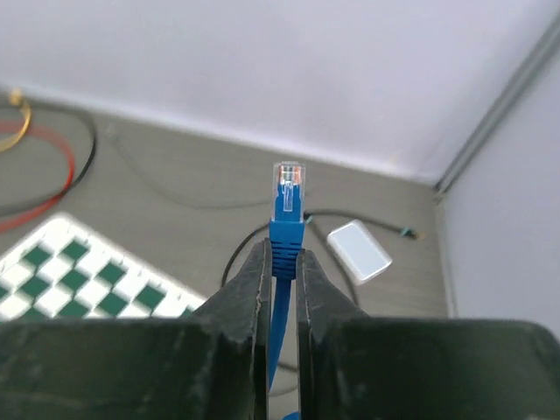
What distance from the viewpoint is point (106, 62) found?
748mm

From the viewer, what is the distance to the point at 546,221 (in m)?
0.516

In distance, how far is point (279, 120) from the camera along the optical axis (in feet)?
2.599

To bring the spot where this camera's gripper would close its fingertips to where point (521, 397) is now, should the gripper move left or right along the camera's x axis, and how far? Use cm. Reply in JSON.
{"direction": "right", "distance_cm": 1.7}

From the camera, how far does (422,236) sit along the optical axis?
0.733m

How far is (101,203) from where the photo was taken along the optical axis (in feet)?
2.215

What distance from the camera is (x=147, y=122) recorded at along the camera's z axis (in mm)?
815

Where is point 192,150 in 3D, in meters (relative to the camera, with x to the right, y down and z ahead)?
(-0.178, -0.121, 0.784)

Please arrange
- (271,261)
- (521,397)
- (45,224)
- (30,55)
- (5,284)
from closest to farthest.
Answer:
(521,397), (271,261), (5,284), (45,224), (30,55)

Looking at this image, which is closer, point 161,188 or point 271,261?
point 271,261

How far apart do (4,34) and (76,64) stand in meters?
0.131

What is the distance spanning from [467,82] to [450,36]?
0.098m

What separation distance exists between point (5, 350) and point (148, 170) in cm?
74.3

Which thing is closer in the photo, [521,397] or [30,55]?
[521,397]

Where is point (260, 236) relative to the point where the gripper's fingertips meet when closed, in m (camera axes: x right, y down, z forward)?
(-0.037, 0.030, 0.529)

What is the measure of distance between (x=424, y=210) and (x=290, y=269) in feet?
2.384

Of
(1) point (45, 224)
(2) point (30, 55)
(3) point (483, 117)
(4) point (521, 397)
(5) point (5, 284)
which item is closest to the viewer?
(4) point (521, 397)

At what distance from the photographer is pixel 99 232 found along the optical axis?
2.097 feet

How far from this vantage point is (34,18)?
69.9 centimetres

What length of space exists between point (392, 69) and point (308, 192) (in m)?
0.275

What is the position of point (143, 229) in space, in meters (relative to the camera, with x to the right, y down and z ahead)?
(-0.233, 0.034, 0.654)

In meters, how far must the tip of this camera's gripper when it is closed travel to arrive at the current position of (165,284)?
0.495

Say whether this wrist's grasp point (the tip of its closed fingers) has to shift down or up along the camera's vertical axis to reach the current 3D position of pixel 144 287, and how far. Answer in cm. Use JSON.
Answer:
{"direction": "down", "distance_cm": 10.2}

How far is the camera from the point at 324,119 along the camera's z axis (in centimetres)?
77.3

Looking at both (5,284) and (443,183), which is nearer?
(5,284)

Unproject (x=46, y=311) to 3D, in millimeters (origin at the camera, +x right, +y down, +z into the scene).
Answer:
(-333, 146, 548)

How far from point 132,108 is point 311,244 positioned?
486mm
